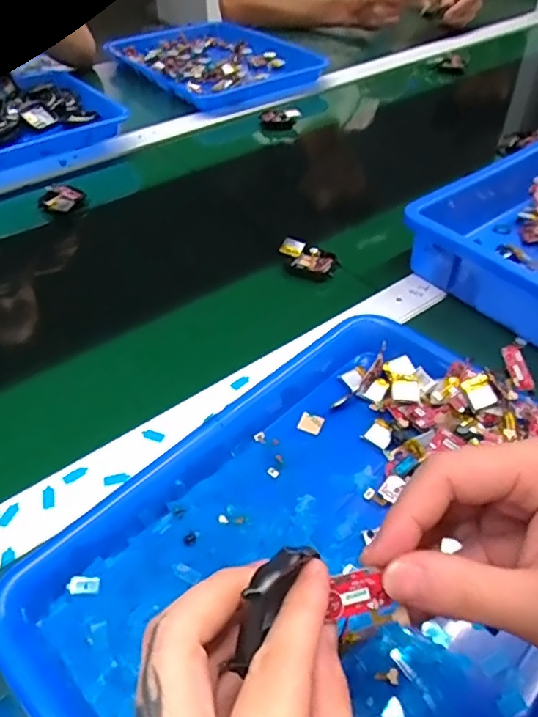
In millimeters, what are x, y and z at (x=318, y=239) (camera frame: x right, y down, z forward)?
(130, -313, 1494)

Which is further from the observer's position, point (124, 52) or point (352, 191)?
point (352, 191)

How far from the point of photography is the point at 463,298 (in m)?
0.491

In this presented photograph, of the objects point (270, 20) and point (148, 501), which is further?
point (270, 20)

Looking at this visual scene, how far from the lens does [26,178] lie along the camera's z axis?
0.652 meters

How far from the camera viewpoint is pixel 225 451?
36.9 cm

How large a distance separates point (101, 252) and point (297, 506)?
137.7 cm

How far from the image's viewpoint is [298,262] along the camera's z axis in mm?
531

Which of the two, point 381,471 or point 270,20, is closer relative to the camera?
point 381,471

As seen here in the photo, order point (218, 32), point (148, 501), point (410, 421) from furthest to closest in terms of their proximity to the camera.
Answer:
point (218, 32) > point (410, 421) > point (148, 501)

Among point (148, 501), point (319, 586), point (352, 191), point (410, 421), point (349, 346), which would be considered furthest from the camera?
point (352, 191)

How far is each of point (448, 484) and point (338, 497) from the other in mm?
159

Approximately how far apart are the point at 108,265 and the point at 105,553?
138.2cm

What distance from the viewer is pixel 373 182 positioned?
1444mm

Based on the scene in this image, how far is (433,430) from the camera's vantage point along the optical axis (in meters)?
0.370

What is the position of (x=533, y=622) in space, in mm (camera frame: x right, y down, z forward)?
(88, 88, 189)

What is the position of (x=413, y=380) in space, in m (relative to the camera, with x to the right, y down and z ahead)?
(0.103, 0.016, 0.404)

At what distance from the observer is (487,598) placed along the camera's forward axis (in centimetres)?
19.3

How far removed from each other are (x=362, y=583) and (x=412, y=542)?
0.077ft

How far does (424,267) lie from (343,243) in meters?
0.993

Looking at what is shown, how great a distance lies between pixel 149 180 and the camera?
2.423 feet

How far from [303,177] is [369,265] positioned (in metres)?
0.276

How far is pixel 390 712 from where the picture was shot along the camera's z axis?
274 millimetres
